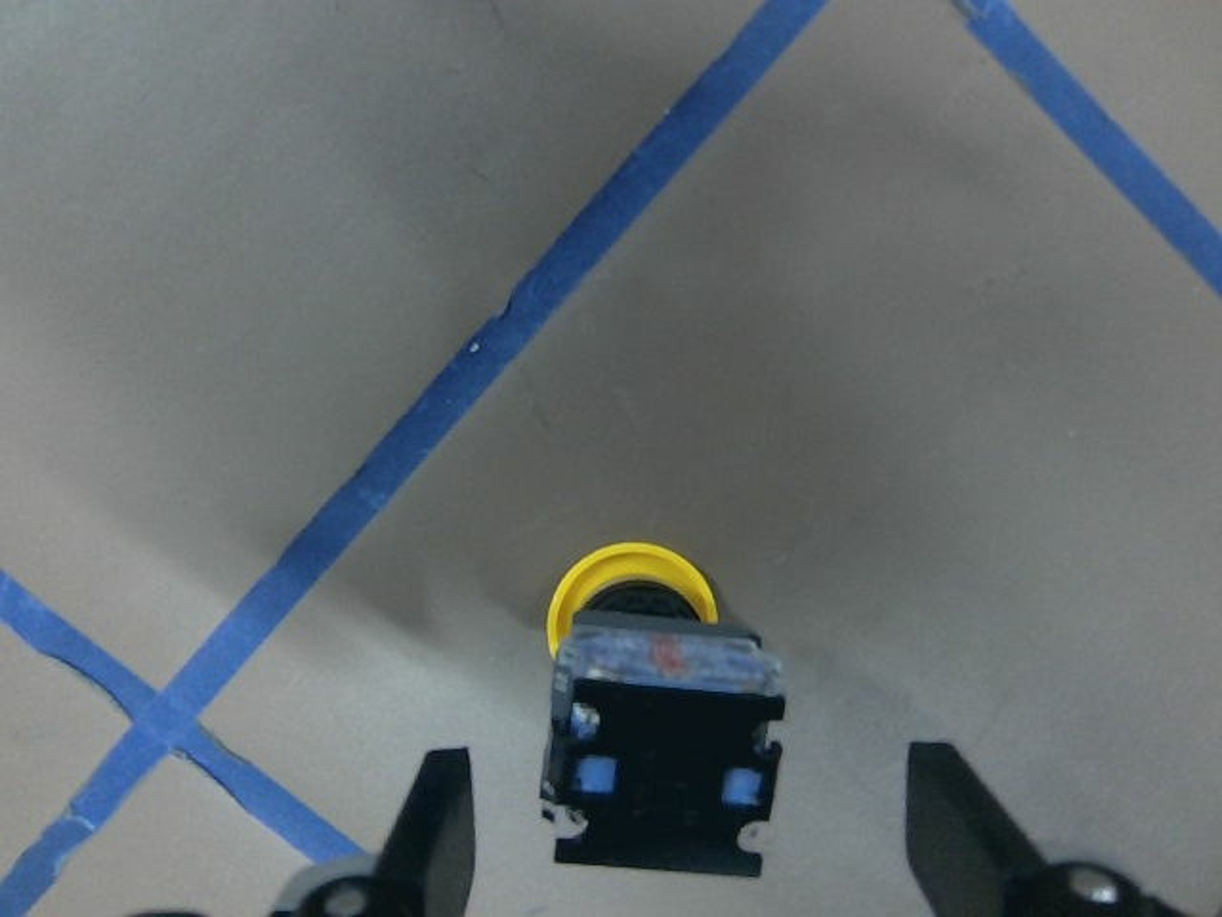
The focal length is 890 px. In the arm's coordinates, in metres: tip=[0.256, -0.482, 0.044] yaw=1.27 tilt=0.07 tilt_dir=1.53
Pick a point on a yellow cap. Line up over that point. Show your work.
Yellow cap: pixel (631, 562)
Where the gripper would land: (684, 779)
Offset right in the image ≈ -0.005 m
Offset up in the image ≈ 0.031 m
Image right, in the arm's axes = (cos(yaw), sin(yaw)) = (cos(1.27), sin(1.27)) = (0.296, 0.955)
Image up, in the arm's axes = (-sin(yaw), cos(yaw)) = (-0.955, 0.296)
Move = offset right × image right + offset up × image up = -0.005 × (0.296, 0.955) + 0.031 × (-0.955, 0.296) = (-0.031, 0.004) m
New position = tip + move = (0.256, -0.482) + (-0.031, 0.004) = (0.225, -0.478) m
Length of the move = √((-0.031)² + 0.004²) = 0.031 m
Lined up to begin with (within 0.02 m)? 0.031 ≥ 0.02, so no
